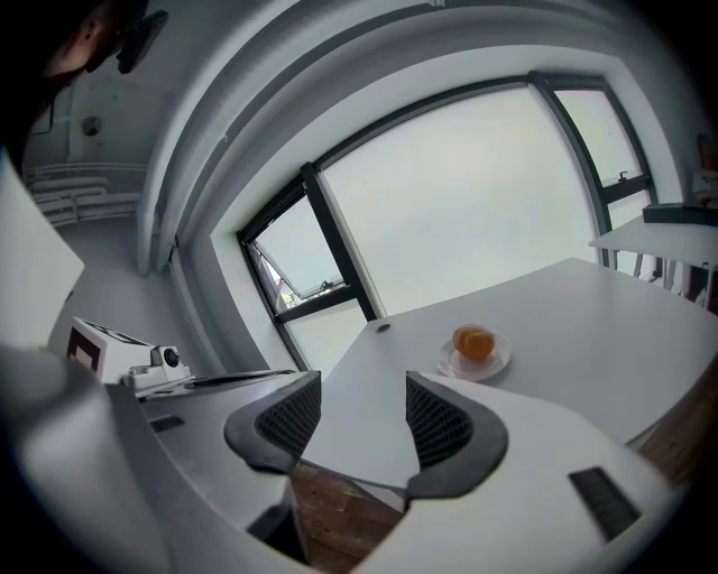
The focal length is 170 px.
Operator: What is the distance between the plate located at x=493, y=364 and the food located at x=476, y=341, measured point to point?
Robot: 5.5 centimetres.
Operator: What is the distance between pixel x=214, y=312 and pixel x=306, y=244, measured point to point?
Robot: 117.5 centimetres.
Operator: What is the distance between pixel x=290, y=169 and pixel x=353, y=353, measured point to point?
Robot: 111.6 centimetres.
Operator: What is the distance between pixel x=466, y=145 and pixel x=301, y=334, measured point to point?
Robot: 182.0 centimetres.
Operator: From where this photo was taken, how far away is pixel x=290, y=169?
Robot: 91.1 centimetres.
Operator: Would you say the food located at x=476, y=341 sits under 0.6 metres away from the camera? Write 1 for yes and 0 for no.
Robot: 1
